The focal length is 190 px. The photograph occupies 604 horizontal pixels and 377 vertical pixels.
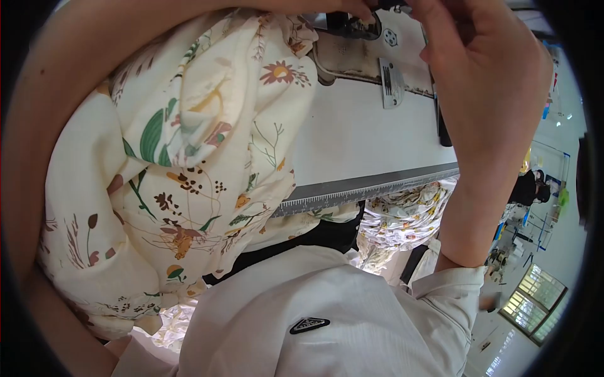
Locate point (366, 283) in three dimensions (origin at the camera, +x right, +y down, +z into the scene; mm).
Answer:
(111, 160, 262)

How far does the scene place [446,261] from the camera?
209 millimetres

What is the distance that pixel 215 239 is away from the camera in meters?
0.111

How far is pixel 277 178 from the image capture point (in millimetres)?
130

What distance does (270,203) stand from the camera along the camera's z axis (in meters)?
0.160

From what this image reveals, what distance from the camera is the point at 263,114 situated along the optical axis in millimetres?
112

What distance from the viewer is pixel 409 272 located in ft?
5.582

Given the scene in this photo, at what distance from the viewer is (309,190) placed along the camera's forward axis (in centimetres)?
19.7

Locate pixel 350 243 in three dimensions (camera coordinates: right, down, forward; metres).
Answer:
(0.122, 0.137, 0.410)

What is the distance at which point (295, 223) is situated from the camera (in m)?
0.343

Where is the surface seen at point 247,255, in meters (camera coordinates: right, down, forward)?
(-0.080, 0.122, 0.298)

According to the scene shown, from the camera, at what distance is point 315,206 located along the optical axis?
8.35 inches
